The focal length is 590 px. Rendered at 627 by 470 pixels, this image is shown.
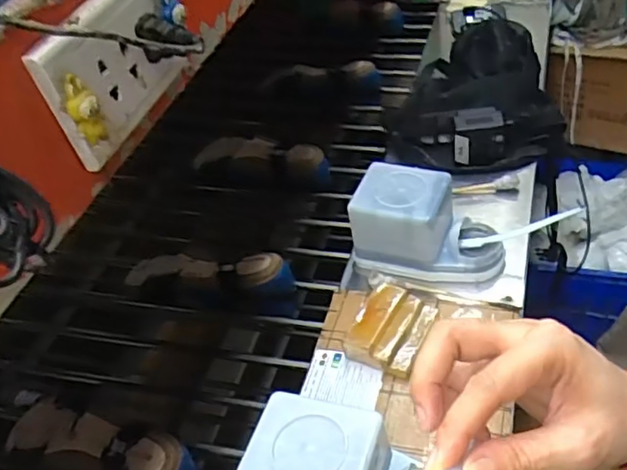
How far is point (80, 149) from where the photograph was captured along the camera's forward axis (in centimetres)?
35.3

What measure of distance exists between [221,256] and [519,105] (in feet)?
1.75

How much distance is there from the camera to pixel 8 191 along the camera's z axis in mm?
267

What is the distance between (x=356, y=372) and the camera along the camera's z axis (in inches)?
26.89

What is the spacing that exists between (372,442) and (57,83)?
35.1 cm

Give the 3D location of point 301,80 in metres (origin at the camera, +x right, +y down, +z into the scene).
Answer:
(-0.017, -0.304, 1.226)

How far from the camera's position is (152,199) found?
1.09 m

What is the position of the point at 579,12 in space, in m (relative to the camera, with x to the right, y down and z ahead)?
(0.621, -0.517, 1.350)

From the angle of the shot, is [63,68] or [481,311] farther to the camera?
[481,311]

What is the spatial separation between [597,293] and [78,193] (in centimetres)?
129.3

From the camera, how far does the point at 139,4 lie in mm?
390

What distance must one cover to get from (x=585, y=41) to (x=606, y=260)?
52.8 cm

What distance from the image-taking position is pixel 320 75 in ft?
3.98

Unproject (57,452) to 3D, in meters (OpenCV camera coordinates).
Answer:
(-0.278, 0.242, 0.688)

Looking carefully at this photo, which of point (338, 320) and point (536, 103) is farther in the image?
point (536, 103)

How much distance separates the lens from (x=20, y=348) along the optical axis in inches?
46.13

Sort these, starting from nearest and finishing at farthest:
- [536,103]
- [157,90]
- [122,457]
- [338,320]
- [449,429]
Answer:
1. [449,429]
2. [157,90]
3. [122,457]
4. [338,320]
5. [536,103]

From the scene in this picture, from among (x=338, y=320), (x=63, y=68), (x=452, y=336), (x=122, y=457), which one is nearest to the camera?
(x=452, y=336)

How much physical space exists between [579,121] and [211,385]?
1.11 metres

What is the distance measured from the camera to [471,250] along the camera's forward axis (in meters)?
0.75

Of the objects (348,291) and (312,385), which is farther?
(348,291)

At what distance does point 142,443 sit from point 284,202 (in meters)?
0.51

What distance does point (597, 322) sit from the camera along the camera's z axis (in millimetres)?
1411
